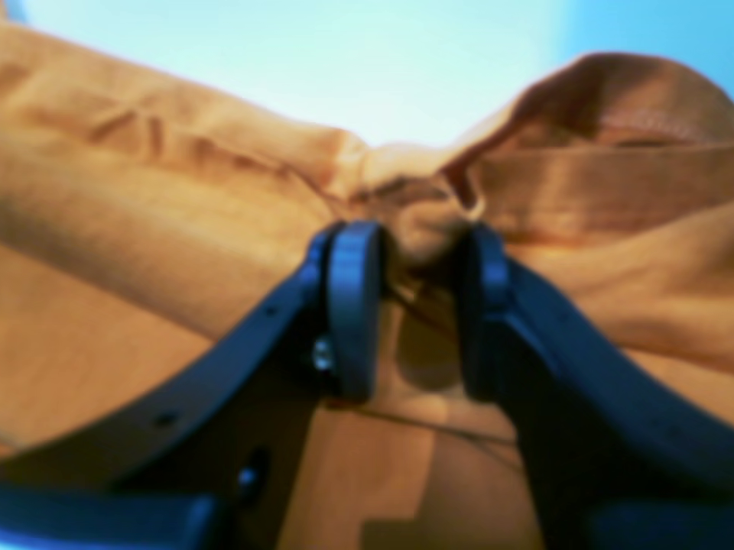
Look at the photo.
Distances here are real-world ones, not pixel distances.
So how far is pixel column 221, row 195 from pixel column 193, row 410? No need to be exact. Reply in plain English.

The straight-line distance between pixel column 221, row 195 and pixel column 193, row 410 is 8 cm.

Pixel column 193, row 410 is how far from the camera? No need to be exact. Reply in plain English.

Pixel column 193, row 410 sits 6 cm from the camera.

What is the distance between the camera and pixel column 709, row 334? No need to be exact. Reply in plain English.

From the lens, pixel column 709, row 334 is about 10 cm away.

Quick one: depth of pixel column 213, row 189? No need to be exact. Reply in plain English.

Pixel column 213, row 189 sits 13 cm from the camera.

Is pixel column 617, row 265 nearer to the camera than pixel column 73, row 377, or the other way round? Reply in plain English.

Of pixel column 73, row 377 and pixel column 617, row 265, nearest the camera position is pixel column 617, row 265.

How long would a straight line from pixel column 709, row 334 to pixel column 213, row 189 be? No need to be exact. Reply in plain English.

The distance of pixel column 709, row 334 from pixel column 213, row 189 is about 14 cm.

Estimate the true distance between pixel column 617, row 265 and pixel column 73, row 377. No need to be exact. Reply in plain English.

Measured in 3D, the distance from pixel column 617, row 265 to pixel column 73, row 377 is 15 cm.

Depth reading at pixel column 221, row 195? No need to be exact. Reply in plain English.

Looking through the camera, pixel column 221, row 195 is about 13 cm away.

